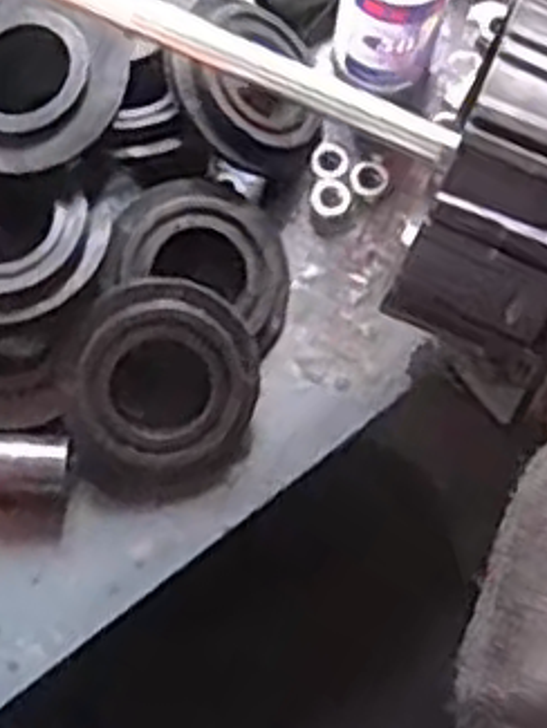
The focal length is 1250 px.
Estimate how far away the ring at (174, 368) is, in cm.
28.8
